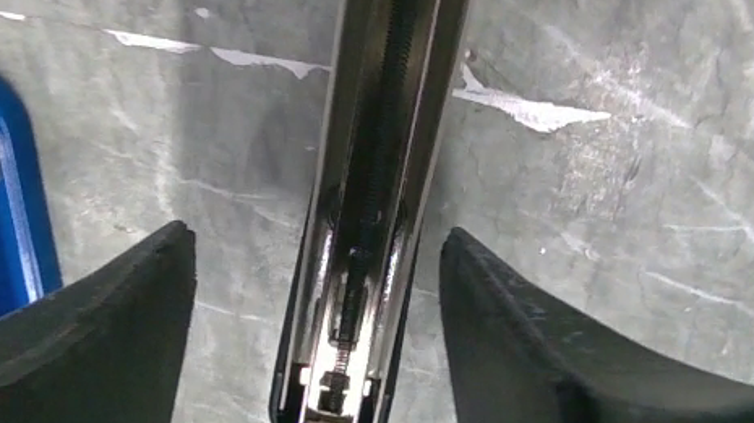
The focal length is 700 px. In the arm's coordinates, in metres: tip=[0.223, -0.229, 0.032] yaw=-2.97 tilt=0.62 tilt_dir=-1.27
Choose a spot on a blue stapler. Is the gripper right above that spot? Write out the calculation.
Blue stapler: at (8, 201)
Going straight down, the gripper lands at: (316, 238)
Gap right in the image ≈ -0.077 m
Gap up in the image ≈ 0.001 m
Image right, in the arm's axes = (cos(yaw), sin(yaw)) = (cos(-2.97), sin(-2.97)) = (-0.985, -0.171)
Image up, in the arm's axes = (-sin(yaw), cos(yaw)) = (0.171, -0.985)
Move = gap right · image right + gap up · image up = -0.077 · (-0.985, -0.171) + 0.001 · (0.171, -0.985) = (0.076, 0.012) m
Target = tip + move = (0.223, -0.229) + (0.076, 0.012) = (0.299, -0.217) m
Distance to move = √(0.076² + 0.012²) = 0.077 m
Lined up (within 0.02 m)? 0.077 ≥ 0.02, so no
